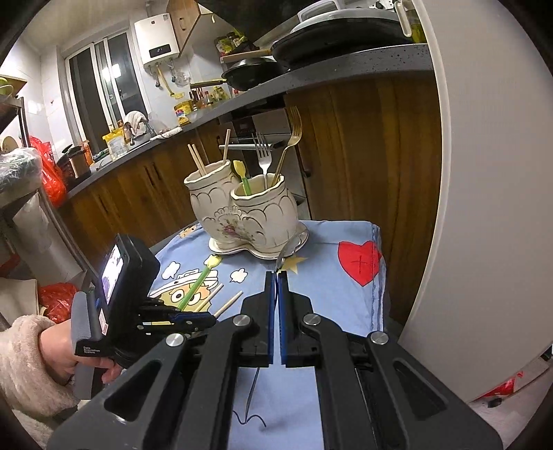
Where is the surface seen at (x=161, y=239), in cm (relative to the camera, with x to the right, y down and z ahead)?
(-84.6, 9.5, 144.7)

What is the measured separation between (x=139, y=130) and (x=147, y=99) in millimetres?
350

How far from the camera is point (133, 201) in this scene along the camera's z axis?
1241 mm

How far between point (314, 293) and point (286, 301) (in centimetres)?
17.5

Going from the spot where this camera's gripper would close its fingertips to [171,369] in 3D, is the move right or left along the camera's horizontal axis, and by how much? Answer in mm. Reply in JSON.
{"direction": "left", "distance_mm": 35}

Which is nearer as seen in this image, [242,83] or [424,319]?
[424,319]

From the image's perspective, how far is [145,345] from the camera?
0.14 metres

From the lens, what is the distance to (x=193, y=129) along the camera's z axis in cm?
130.5

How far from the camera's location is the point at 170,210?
1.42m

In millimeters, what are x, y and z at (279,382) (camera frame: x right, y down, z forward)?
(5, 154, 171)

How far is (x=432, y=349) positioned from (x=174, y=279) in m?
0.52

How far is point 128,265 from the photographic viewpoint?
0.13 m

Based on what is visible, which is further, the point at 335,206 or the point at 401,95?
the point at 335,206

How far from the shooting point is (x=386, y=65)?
0.719 feet

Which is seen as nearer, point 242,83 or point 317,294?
point 317,294

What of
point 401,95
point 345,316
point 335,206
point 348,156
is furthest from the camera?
point 335,206

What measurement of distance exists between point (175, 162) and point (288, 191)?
4.280ft

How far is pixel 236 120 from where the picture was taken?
2.576 ft

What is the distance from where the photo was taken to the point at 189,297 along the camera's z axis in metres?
0.31

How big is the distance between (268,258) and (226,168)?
0.15m

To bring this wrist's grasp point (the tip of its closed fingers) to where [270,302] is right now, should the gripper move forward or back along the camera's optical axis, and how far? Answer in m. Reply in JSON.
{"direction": "back", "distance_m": 0.030}

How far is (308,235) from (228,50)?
1.62 m

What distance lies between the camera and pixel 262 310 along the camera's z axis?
93mm

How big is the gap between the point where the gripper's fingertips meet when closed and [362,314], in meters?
0.14

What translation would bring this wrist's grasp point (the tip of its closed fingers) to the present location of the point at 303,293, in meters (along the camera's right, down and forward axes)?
(0.037, 0.049, 0.135)

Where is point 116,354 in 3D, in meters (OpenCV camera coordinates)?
(-0.134, 0.109, 0.119)

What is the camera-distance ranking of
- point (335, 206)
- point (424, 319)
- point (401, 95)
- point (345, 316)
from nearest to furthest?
point (345, 316), point (401, 95), point (424, 319), point (335, 206)
